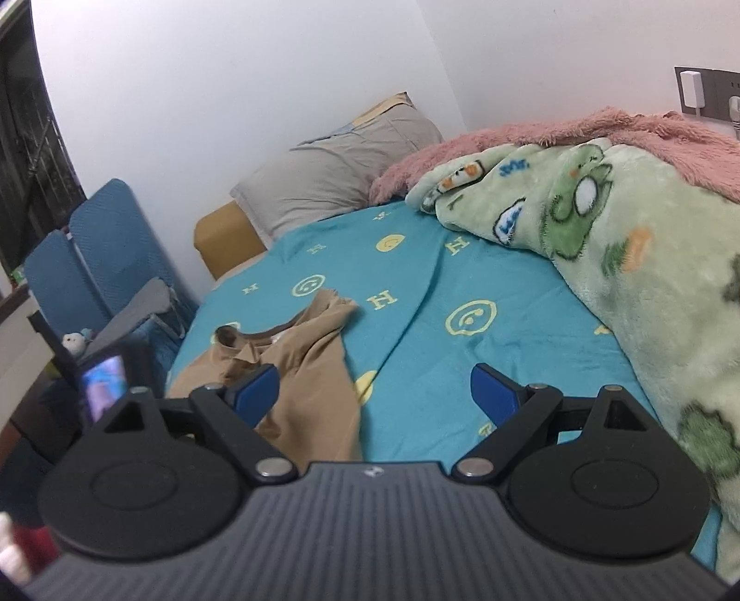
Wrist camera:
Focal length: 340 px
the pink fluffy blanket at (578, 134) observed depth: 46 centimetres
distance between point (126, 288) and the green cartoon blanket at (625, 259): 154 centimetres
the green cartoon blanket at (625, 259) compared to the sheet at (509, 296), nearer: The green cartoon blanket
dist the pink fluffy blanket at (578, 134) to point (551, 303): 30 centimetres
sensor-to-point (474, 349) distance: 40 centimetres
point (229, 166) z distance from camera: 112 centimetres
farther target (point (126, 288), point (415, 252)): Point (126, 288)
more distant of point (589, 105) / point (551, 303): Point (589, 105)
